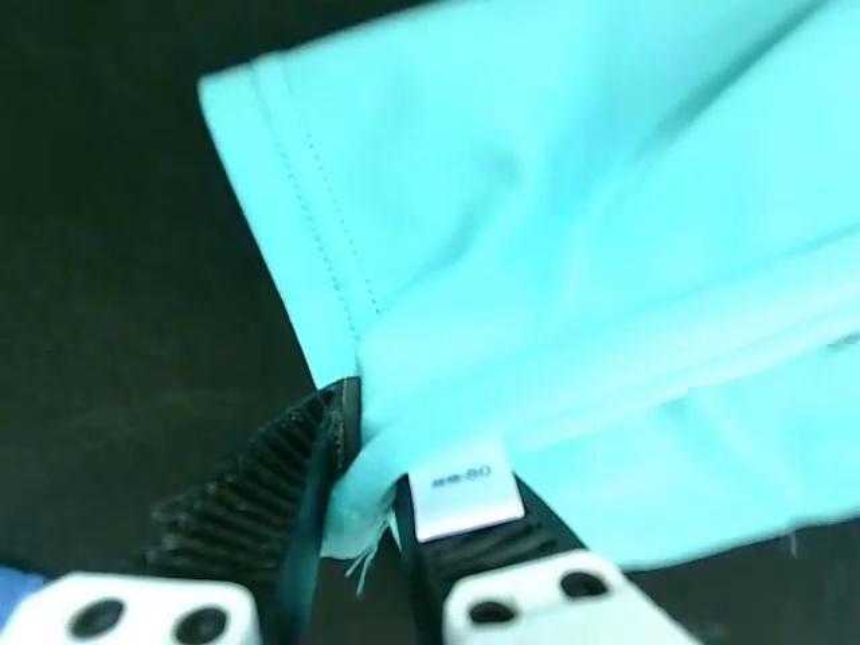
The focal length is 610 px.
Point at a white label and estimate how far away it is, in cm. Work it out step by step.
Location: (462, 487)
Edges: (413, 503), (513, 478)
Span in pixels = sqrt((513 - 413)^2 + (503 - 478)^2) = 103 px
Physical span: about 1.7 cm
Depth = focal length * physical span / span in pixels = 610 * 1.7 / 103 = 10.1 cm
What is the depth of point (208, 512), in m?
0.089
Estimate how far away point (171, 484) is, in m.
0.181
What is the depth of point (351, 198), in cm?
14.5
